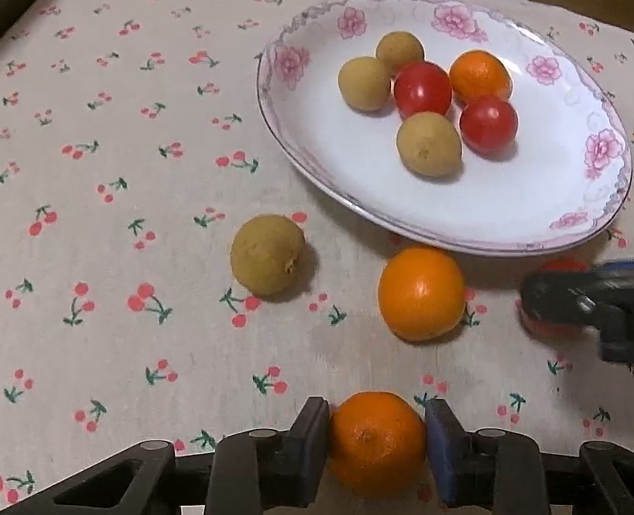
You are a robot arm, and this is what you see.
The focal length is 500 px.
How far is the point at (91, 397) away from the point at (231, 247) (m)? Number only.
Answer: 0.084
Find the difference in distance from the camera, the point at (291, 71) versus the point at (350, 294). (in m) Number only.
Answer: 0.036
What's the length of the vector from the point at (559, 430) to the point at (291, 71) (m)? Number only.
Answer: 0.208
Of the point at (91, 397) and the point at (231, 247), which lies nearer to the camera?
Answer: point at (91, 397)
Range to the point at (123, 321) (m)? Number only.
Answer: 0.188
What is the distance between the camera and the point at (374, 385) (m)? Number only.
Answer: 0.184
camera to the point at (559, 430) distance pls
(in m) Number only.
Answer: 0.177
